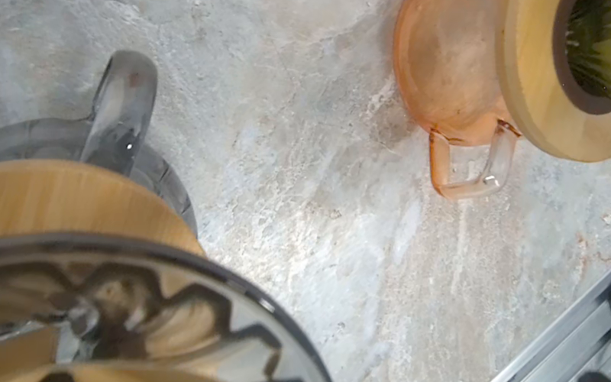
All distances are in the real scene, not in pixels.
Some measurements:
| Distance (point (153, 0), point (380, 196)) | 158 mm |
| Distance (point (602, 38), point (405, 292)) | 179 mm |
| Distance (point (203, 117), point (493, 337)) | 236 mm |
| closer: point (602, 38) or point (341, 283) | point (602, 38) |
| measured depth of point (493, 337) | 353 mm |
| point (380, 196) distance to camera | 300 mm |
